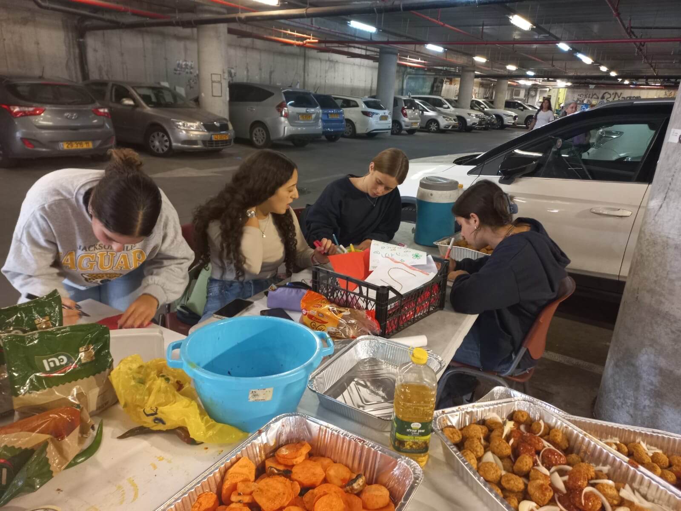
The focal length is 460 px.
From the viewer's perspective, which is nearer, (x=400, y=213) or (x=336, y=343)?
(x=336, y=343)

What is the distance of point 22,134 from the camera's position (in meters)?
6.74

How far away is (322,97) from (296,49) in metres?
6.87

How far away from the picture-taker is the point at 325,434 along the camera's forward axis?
3.58ft

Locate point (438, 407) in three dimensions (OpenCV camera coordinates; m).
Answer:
(0.48, 0.75, 2.25)

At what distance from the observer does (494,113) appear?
2025 centimetres

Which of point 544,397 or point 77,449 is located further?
point 544,397

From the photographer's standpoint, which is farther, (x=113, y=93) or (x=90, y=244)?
(x=113, y=93)

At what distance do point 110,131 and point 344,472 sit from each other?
26.5 feet

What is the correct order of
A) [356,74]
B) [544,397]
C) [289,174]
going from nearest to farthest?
[289,174] < [544,397] < [356,74]

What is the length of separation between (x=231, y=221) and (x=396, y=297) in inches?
38.0

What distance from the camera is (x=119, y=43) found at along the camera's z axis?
12164 mm

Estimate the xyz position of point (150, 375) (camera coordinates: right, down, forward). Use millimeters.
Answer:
(-508, 320, 1217)

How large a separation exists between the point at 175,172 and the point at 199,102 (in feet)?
13.4

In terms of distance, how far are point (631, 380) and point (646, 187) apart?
155 centimetres

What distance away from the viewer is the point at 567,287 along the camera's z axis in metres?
2.03

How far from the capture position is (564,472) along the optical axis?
1.11m

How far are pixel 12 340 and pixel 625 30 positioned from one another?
48.2ft

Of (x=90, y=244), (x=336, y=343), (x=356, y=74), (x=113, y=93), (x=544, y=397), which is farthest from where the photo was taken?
(x=356, y=74)

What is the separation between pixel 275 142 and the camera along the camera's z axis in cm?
1195

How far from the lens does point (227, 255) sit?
2252mm

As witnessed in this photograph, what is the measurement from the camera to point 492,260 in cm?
202

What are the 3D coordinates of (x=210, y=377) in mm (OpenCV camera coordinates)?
(-298, 278, 1043)
